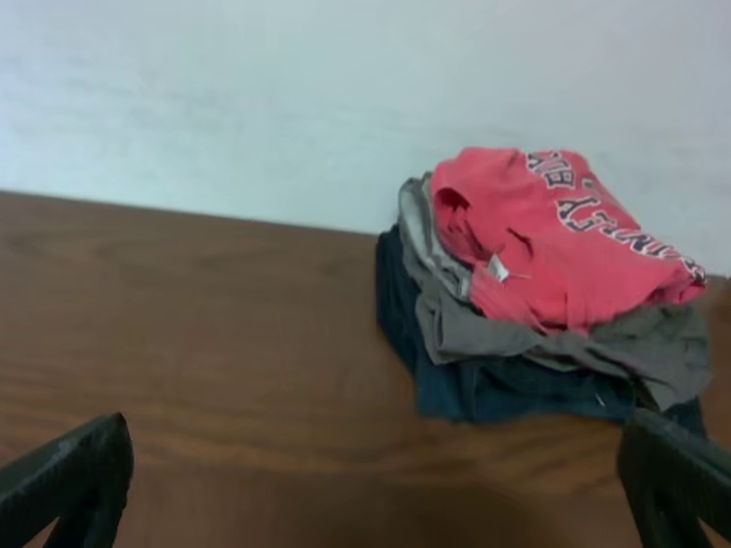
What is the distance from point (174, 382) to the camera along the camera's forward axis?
1.299ft

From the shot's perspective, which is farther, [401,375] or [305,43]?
[305,43]

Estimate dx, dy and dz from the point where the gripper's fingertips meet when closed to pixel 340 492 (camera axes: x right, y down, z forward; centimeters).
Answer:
(-1.8, 11.5, 24.3)

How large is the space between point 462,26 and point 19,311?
502 mm

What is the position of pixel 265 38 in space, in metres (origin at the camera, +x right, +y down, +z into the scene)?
(-0.103, -0.243, 0.509)

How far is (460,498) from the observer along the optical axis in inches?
13.63

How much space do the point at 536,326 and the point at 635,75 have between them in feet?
1.142

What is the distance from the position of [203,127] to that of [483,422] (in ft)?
1.415

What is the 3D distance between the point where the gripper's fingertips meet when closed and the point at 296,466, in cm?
27.9

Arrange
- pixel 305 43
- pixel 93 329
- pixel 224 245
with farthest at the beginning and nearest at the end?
pixel 224 245 → pixel 305 43 → pixel 93 329

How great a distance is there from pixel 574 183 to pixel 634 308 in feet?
0.514

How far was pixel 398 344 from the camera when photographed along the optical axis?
0.455 m

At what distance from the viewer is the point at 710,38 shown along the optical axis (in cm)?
50.8

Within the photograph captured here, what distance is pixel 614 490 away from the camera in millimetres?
366

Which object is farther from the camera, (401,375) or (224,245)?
(224,245)

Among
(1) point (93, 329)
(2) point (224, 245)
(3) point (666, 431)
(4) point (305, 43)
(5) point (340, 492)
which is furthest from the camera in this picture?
(2) point (224, 245)

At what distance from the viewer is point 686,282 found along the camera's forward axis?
38.2 centimetres

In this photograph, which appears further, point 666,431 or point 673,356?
point 673,356

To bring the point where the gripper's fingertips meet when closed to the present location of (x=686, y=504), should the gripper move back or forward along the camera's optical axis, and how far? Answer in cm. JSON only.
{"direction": "back", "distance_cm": 1.8}

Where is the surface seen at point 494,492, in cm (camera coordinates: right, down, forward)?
(9.2, 15.7, 35.3)

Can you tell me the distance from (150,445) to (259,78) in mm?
380

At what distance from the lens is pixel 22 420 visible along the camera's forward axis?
1.146ft

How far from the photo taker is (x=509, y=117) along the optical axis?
1.819 feet

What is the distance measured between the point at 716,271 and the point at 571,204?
1.252 feet

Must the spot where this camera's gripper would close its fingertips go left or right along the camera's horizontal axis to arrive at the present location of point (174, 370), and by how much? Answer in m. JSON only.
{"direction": "left", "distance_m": 0.158}

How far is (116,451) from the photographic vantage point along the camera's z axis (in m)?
0.091

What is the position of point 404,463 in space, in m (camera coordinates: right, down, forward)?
(0.029, 0.140, 0.364)
